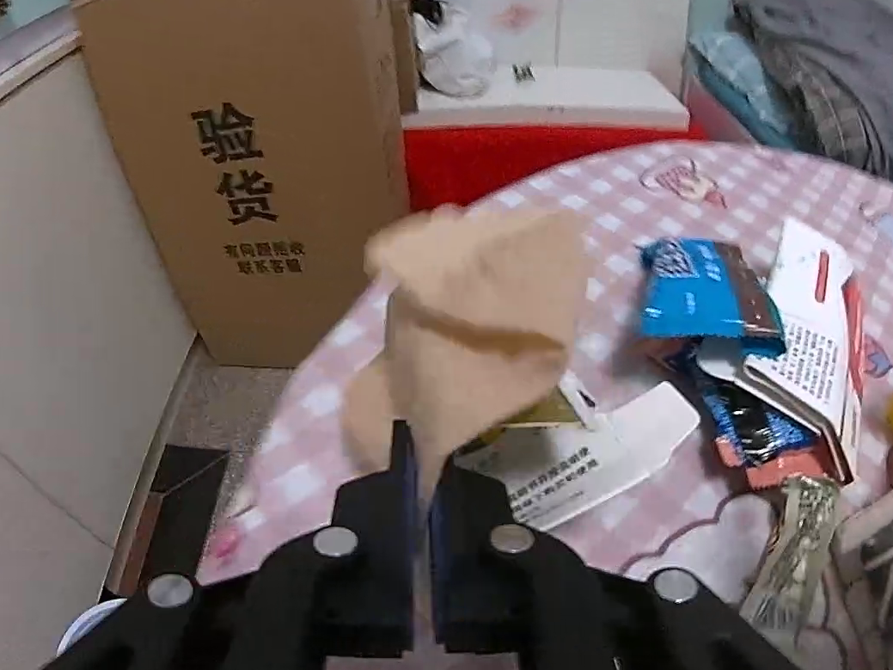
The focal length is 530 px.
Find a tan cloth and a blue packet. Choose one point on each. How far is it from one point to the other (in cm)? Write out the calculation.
Tan cloth: at (487, 296), depth ≈ 11.8 cm
Blue packet: at (702, 288), depth ≈ 16.7 cm
Gap in the image plane ≈ 8.5 cm
Depth gap = 16.7 - 11.8 = 4.9 cm
Total distance = √(gap in the image plane² + depth gap²) = √(8.5² + 4.9²) = 9.8 cm
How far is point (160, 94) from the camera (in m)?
0.685
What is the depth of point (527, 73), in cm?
122.9
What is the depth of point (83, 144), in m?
0.696
